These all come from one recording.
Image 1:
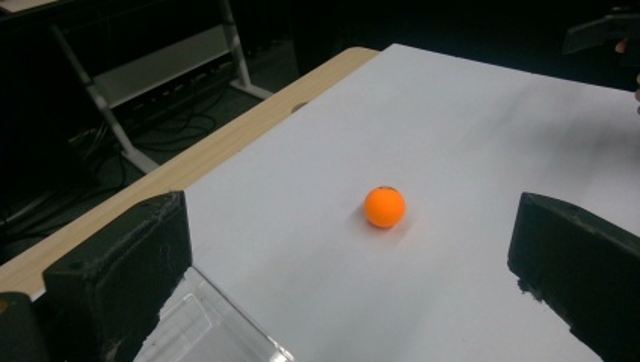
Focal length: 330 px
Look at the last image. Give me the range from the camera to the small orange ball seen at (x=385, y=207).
about 31.1 cm

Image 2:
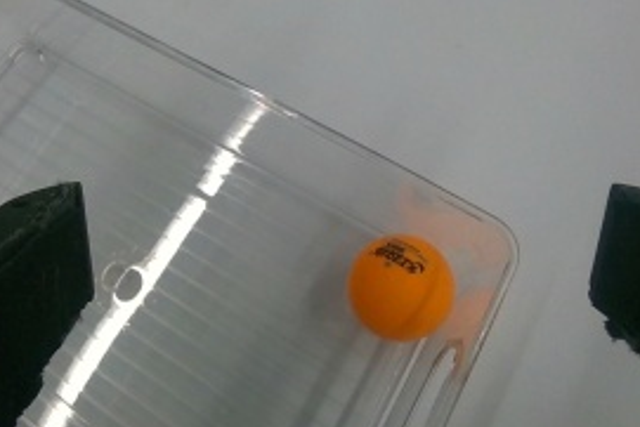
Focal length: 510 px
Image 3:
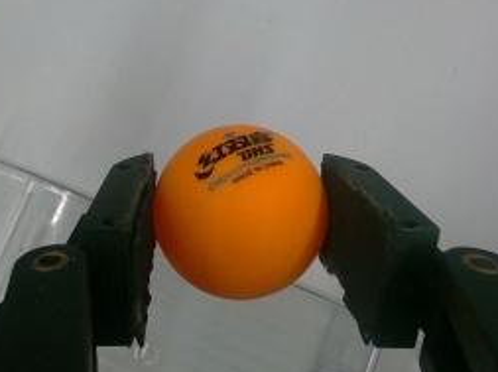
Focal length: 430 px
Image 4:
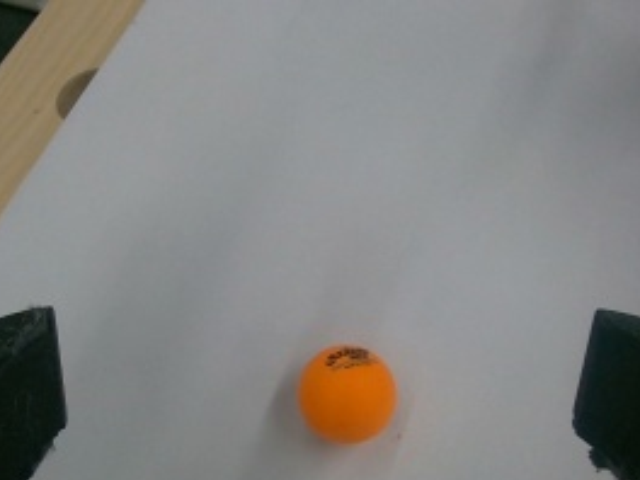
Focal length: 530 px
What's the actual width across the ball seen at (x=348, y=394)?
about 4.0 cm

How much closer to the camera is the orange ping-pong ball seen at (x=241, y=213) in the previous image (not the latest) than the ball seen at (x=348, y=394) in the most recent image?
13.1 cm

